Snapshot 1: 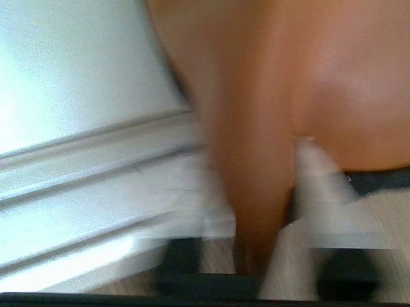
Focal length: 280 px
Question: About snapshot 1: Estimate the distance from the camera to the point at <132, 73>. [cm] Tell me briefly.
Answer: About 23.3 cm.

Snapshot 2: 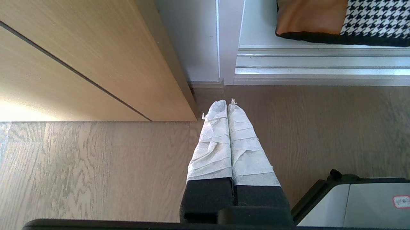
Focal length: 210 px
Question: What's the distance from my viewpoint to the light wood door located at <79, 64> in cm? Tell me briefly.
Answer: I'd say 31.4 cm.

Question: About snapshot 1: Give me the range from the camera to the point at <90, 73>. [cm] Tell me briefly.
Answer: Depth: 22.7 cm.

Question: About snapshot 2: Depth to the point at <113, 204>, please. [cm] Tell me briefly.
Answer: Depth: 66.5 cm.

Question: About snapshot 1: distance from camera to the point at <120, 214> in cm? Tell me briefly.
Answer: 22.1 cm or so.

